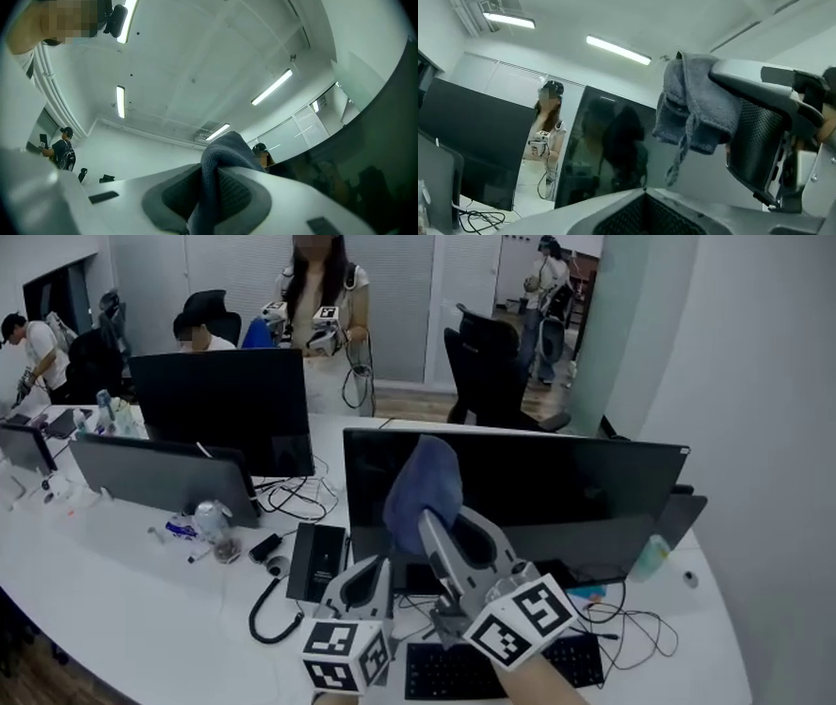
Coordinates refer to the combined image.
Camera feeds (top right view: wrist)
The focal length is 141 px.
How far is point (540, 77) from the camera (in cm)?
244.2
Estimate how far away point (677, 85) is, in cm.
13.0
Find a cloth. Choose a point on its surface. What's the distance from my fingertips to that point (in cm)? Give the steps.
Where the fingertips would meet: pixel (651, 184), depth ≈ 11.0 cm
Cloth: pixel (700, 103), depth ≈ 11.5 cm
Ahead = object depth − fingertip depth = 11.5 − 11.0 = 0.5 cm
Right of the fingertips ≈ 4.2 cm
Down from the fingertips ≈ -6.7 cm
Straight-line distance = √(ahead² + right² + down²) = √(0.5² + 4.2² + (-6.7)²) = 7.9 cm
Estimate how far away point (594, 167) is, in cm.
19.2
